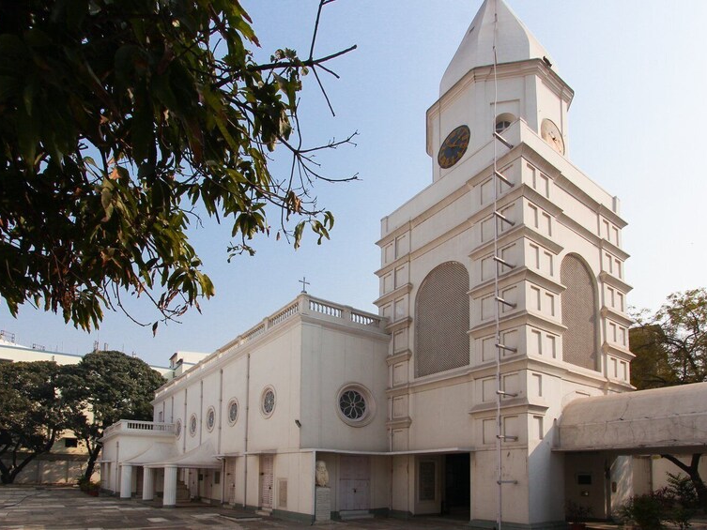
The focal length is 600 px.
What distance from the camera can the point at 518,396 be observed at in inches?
668

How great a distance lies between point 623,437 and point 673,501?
119 inches

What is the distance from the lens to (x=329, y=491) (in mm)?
19389

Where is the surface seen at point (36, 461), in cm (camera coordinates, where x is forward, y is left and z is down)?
(4524, 2388, 1484)

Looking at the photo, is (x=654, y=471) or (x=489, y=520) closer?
(x=489, y=520)

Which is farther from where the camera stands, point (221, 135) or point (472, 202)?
point (472, 202)

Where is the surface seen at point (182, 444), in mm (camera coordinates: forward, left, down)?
(34172, 9710, 10191)

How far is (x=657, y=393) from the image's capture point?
1600 cm

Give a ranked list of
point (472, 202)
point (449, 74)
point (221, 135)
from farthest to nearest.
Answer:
1. point (449, 74)
2. point (472, 202)
3. point (221, 135)

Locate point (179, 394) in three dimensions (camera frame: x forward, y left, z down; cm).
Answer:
(3623, 1047, 781)

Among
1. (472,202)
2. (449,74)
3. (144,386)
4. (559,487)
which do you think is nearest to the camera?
(559,487)

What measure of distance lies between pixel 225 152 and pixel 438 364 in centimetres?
1719

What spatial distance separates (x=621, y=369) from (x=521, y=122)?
9.32m

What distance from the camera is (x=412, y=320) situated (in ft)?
73.6

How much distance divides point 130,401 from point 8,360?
1400cm

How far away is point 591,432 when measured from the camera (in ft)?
54.2

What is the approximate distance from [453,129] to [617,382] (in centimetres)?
1087

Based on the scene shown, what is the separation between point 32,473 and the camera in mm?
45087

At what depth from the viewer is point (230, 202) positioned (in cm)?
509

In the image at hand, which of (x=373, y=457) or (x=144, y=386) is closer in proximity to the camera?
(x=373, y=457)

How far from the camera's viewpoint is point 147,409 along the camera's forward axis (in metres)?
44.3

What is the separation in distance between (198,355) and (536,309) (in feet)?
160

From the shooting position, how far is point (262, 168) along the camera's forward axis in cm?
531
